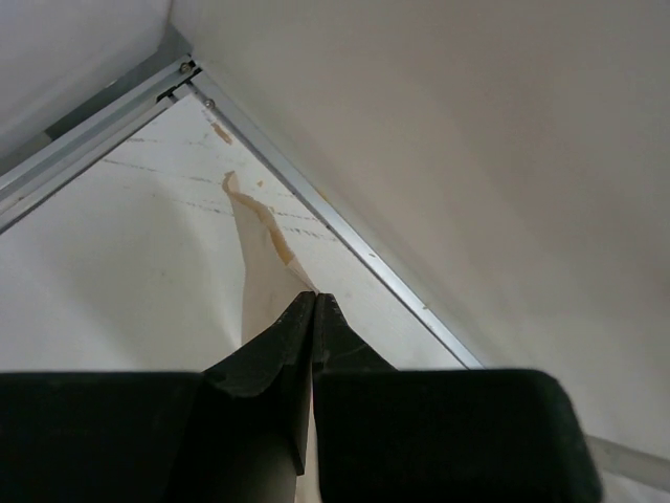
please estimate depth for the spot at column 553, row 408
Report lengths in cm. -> I'd say 3.2 centimetres.
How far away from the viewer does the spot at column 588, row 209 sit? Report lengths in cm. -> About 32.6 centimetres.
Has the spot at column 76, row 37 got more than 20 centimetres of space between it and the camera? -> yep
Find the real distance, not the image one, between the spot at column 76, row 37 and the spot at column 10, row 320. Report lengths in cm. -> The distance is about 26.1 centimetres.
